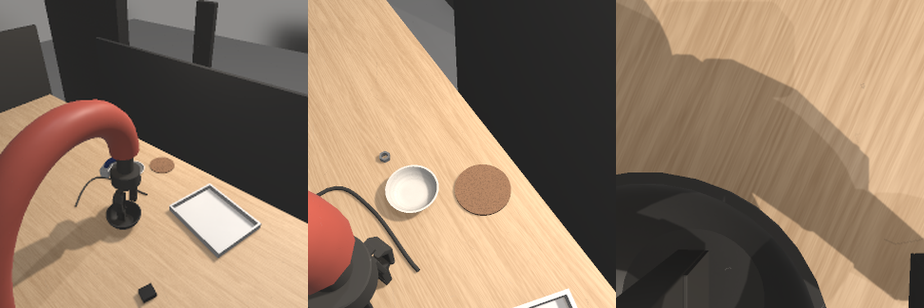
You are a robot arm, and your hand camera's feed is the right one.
**What's the distance to the point at (794, 86) from the camera position? Give it in cm. Answer in a sentence.**
I'd say 12.5 cm.

**The bowl at pixel (635, 235) — depth? Give it in cm. Tell me briefly.**
Estimated at 12.8 cm.

**Checking: how far is the point at (692, 22) from my camera right now? Give it in cm. Tell me briefly.**
12.9 cm.

**What's the depth of the point at (660, 109) in this frame? Give it in cm. Tell me briefly.**
13.2 cm from the camera.

